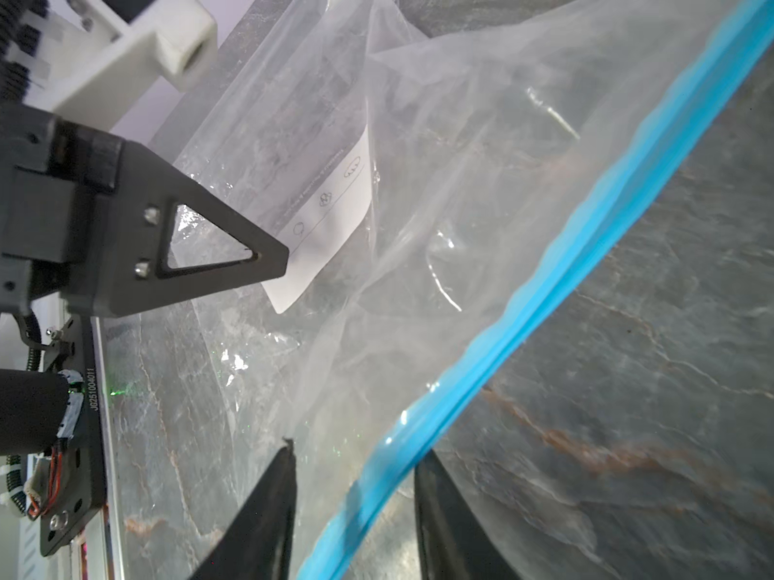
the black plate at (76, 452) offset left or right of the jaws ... 22.7 cm left
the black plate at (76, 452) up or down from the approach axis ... down
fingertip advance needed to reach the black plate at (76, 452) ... 12.1 cm
